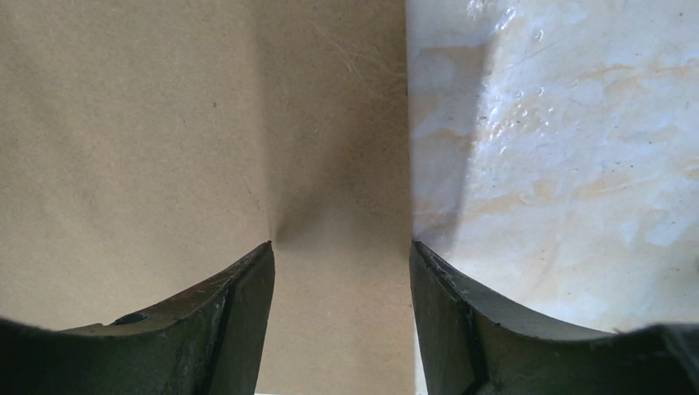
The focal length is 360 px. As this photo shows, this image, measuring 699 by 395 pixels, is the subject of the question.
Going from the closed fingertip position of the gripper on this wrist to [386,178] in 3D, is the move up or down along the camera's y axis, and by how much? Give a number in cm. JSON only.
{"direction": "up", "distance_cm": 2.8}

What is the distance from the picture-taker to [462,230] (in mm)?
141

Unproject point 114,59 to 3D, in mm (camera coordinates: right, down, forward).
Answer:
(-77, -46, 115)

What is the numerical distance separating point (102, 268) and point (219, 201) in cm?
8.7

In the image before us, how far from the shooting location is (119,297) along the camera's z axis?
192 millimetres

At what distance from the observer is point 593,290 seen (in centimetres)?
15.3

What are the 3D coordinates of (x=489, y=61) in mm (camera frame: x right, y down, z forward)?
(41, -41, 104)

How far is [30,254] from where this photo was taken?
7.04 inches

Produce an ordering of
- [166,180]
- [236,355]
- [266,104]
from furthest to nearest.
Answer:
[166,180] → [266,104] → [236,355]

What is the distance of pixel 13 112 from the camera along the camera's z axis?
5.14 inches

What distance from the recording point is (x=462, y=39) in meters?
0.101

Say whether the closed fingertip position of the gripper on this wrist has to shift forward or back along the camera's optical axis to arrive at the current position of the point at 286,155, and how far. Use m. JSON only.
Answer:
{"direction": "back", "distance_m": 0.020}

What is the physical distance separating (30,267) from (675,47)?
11.09 inches

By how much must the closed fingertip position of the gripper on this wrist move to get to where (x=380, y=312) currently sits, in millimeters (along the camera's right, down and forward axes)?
(19, 35, 27)

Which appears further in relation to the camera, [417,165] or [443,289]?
[417,165]

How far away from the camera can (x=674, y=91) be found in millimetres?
104

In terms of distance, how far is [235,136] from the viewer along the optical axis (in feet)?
0.416

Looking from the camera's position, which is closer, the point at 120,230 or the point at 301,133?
the point at 301,133

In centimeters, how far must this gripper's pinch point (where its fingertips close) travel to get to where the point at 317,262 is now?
1.7

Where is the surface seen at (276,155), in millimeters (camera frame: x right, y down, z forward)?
(-27, -16, 130)

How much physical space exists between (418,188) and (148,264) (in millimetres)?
135

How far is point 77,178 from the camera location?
14.6 cm

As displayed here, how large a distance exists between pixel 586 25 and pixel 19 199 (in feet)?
0.738

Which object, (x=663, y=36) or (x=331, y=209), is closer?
(x=663, y=36)

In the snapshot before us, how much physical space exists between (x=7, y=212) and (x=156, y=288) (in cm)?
7.3

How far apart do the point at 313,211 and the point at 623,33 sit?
11.3 cm

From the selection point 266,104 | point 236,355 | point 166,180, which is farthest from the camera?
point 166,180
